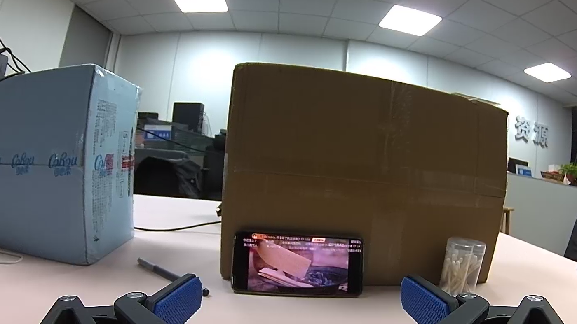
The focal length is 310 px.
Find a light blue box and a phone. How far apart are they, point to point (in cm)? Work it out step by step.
Light blue box: at (50, 161), depth ≈ 32.0 cm
Phone: at (297, 263), depth ≈ 37.7 cm
Offset across the image ≈ 37.0 cm
Depth offset = 37.7 - 32.0 = 5.7 cm
Straight-line distance = √(offset across the image² + depth offset²) = √(37.0² + 5.7²) = 37.4 cm
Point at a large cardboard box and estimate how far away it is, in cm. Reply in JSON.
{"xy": [359, 173], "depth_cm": 39.0}
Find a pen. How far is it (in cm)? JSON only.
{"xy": [165, 272], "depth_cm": 37.4}
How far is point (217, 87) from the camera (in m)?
3.899
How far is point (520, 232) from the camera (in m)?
2.718
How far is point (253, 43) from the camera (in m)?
3.870
